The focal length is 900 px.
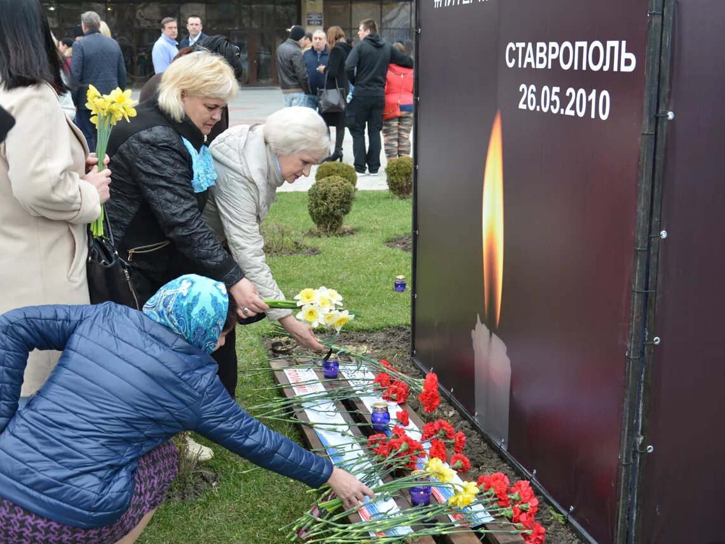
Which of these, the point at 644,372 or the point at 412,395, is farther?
the point at 412,395

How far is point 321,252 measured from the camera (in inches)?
314

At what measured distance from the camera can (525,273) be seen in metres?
3.40

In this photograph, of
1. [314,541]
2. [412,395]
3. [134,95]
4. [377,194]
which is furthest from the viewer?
[134,95]

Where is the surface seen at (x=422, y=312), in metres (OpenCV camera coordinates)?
(0.32, 0.21, 4.76)

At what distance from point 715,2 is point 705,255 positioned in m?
0.72

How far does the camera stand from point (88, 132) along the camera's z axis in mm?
10233

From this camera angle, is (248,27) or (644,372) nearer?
(644,372)

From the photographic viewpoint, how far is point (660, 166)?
101 inches

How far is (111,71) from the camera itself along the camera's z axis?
10404 mm

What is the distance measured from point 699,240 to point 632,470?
2.43 feet

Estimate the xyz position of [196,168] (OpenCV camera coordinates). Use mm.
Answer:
(-633, -394, 3444)

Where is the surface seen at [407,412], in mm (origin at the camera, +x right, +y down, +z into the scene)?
(209, 646, 4151)

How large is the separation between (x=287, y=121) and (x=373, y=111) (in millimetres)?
8481

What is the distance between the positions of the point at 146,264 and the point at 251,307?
0.45 metres

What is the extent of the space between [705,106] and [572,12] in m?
0.60

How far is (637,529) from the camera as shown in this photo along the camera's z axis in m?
2.86

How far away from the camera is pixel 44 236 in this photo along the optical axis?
292cm

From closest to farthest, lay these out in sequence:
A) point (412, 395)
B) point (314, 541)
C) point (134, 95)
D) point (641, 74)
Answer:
point (641, 74) → point (314, 541) → point (412, 395) → point (134, 95)

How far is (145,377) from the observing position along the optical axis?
249 cm

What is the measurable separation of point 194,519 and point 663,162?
84.5 inches

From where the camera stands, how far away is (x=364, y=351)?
5.35 meters

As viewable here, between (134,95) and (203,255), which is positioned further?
(134,95)
